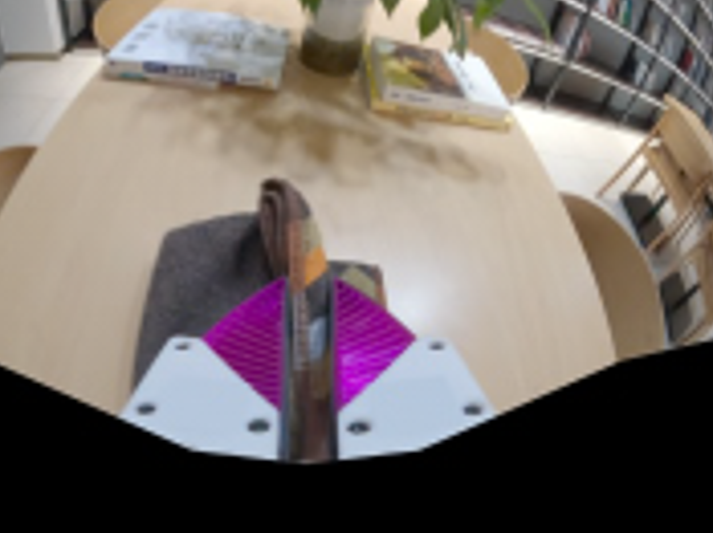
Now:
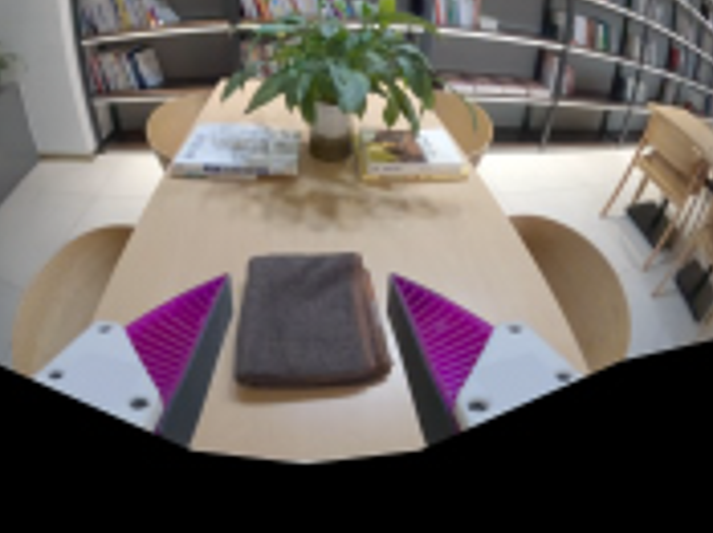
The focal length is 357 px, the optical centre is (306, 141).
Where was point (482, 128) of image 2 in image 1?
[516, 68]
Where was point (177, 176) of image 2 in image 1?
[109, 77]
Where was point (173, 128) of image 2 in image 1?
[128, 17]
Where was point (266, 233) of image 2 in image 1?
[220, 177]
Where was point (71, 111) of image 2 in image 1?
[40, 6]
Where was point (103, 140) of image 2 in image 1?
[73, 38]
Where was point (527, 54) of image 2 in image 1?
[546, 6]
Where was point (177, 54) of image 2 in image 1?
out of view
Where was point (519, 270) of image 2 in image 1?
[574, 279]
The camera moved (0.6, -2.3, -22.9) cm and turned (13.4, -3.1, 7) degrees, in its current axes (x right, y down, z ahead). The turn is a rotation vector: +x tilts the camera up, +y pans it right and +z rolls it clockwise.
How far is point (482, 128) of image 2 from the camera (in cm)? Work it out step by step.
Same point in image 1: (516, 68)
Lens distortion: too large to triangulate
Depth by eye: about 98.1 cm
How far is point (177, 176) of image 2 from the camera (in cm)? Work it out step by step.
Same point in image 1: (109, 77)
Lens distortion: too large to triangulate
Depth by eye: about 71.8 cm
